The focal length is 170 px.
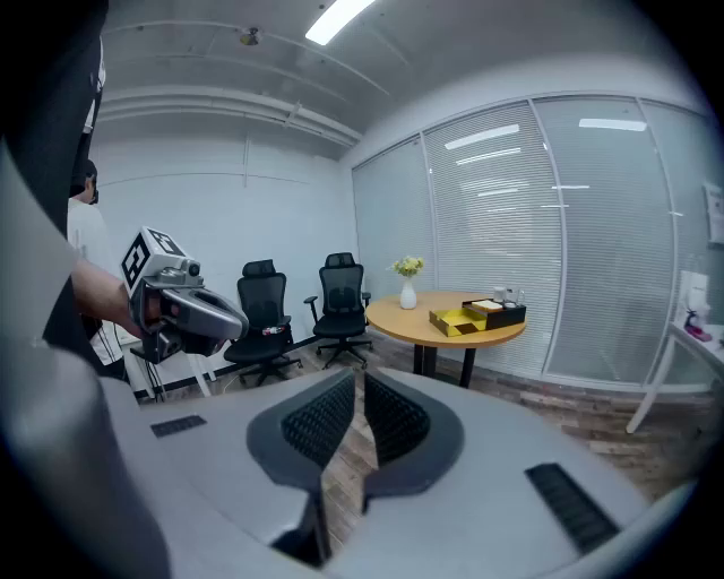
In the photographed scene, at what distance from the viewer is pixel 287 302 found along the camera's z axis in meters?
1.945

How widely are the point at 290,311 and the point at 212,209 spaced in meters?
1.428

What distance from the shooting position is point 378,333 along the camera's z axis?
241.5 centimetres

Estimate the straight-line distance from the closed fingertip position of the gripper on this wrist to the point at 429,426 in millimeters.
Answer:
64

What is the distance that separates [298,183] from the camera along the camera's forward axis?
1918 millimetres

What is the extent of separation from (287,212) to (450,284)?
6.524ft

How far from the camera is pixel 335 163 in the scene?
2266 mm

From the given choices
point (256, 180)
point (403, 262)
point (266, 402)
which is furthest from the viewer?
point (256, 180)

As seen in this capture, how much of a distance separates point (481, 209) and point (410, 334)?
1.281 m

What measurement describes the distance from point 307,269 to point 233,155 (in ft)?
5.369

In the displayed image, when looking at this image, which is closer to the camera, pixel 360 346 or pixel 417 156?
pixel 417 156

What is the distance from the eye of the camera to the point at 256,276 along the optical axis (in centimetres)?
155.2

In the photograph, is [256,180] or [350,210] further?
[350,210]

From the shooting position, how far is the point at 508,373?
1.191 m

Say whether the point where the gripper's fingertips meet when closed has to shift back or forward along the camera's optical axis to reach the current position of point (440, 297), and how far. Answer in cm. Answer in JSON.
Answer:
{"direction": "forward", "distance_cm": 115.8}

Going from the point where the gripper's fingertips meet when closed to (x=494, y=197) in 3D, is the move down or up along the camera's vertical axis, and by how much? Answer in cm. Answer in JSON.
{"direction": "up", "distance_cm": 78.9}

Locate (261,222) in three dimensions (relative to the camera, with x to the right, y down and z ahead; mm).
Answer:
(-1128, -718, 1677)

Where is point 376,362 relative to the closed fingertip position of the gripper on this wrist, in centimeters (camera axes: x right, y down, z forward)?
(14.8, 75.9, 161.5)

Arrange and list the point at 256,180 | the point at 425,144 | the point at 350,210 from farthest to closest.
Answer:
the point at 350,210 → the point at 256,180 → the point at 425,144

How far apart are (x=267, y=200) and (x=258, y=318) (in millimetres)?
1317

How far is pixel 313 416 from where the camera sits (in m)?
0.057

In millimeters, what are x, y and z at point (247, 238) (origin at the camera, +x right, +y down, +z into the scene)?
(-1241, -519, 1589)

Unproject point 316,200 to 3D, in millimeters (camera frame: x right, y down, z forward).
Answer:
(-627, -1151, 2105)

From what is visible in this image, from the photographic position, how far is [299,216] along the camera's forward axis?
1968 mm

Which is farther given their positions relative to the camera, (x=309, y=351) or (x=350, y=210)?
(x=350, y=210)

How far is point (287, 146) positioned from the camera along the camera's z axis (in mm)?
1755

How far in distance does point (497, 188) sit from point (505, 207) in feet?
0.575
